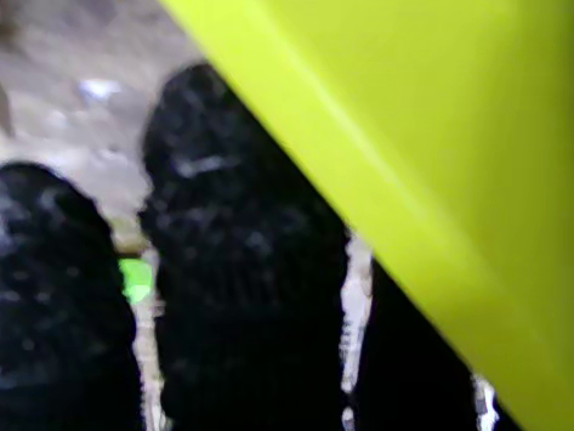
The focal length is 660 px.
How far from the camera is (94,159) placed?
13.5 centimetres

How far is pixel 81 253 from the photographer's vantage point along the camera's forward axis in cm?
8.8

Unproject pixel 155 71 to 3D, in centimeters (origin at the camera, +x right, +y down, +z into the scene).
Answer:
(-2.0, -2.3, 11.2)

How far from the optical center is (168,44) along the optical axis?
10.5 cm

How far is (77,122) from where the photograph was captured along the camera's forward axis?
0.124 m

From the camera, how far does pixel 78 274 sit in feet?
0.288

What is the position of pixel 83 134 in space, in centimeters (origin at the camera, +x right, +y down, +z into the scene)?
(-3.6, -1.4, 12.7)

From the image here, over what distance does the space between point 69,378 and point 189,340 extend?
18mm

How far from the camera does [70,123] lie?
0.123 metres

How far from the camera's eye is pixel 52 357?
0.288 feet

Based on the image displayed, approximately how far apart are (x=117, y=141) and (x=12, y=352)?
53 millimetres

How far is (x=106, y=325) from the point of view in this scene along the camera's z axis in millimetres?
91

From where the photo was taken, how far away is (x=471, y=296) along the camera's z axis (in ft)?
0.208

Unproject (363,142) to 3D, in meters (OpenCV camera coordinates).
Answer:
(0.007, -0.007, 0.062)
